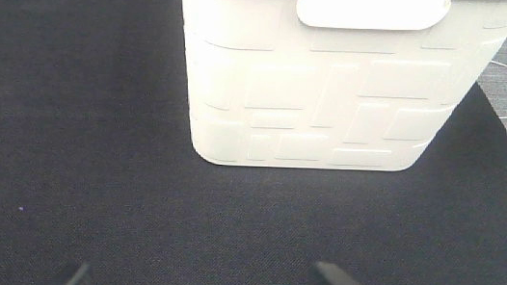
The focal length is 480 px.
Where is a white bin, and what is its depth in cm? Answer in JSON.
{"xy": [314, 93], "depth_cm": 36.2}
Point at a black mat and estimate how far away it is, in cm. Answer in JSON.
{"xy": [36, 103], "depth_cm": 49.1}
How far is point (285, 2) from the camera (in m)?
0.298
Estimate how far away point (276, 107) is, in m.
0.376
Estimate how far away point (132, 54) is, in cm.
54.6
